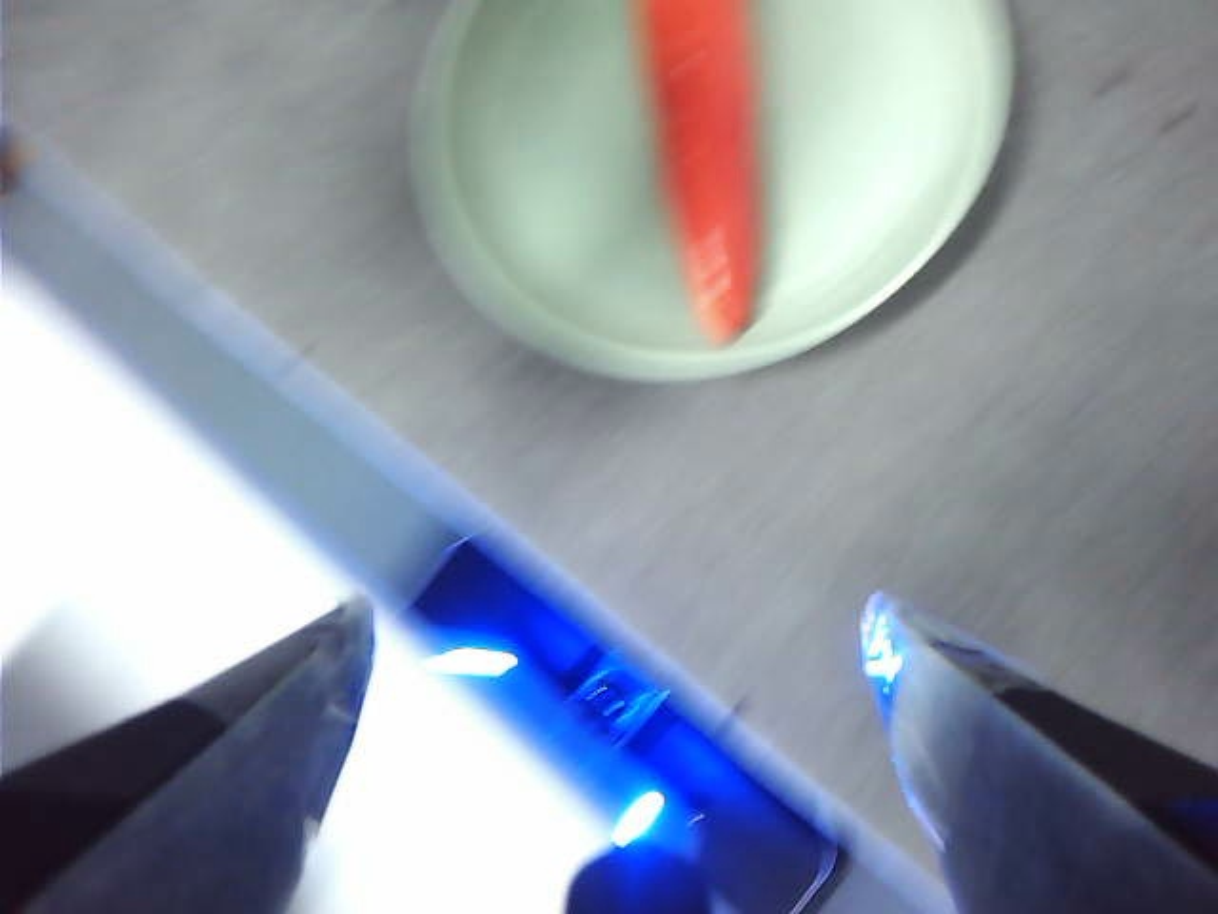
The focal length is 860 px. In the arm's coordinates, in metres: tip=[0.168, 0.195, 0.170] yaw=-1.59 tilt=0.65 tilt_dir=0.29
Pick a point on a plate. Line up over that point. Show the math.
Plate: pixel (857, 212)
Going straight down, the gripper lands at: (727, 645)
Gap right in the picture ≈ 0.049 m
Gap up in the picture ≈ 0.148 m
Picture right, in the arm's axes = (cos(yaw), sin(yaw)) = (cos(-1.59), sin(-1.59)) = (-0.019, -1.000)
Picture up, in the arm's axes = (-sin(yaw), cos(yaw)) = (1.000, -0.019)
Move = gap right · picture right + gap up · picture up = 0.049 · (-0.019, -1.000) + 0.148 · (1.000, -0.019) = (0.147, -0.052) m
Goal = tip + move = (0.168, 0.195) + (0.147, -0.052) = (0.315, 0.143) m
Distance to move = √(0.147² + (-0.052)²) = 0.156 m
Lined up before moving (within 0.02 m)? 0.156 ≥ 0.02, so no
